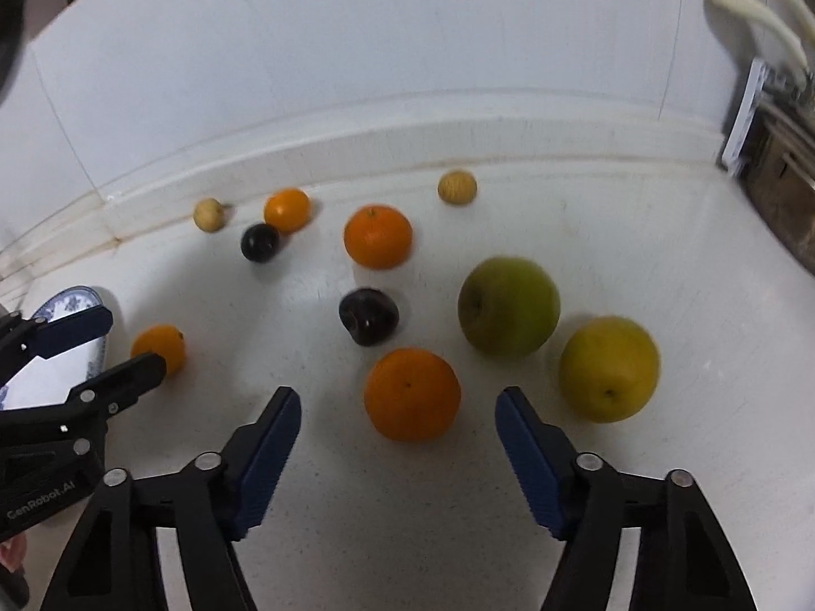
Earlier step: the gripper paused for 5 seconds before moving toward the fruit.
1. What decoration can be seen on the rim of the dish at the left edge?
The rim has a blue pattern on white.
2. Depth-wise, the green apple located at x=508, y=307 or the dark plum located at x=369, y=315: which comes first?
the green apple
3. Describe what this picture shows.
Black gripper jaws face an assortment of round fruits in orange, green, yellow, tan and dark colours spread over a white surface.
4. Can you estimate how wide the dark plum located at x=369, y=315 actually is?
1.1in
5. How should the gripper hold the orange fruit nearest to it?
Gently, without squeezing hard
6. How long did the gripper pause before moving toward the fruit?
5 seconds
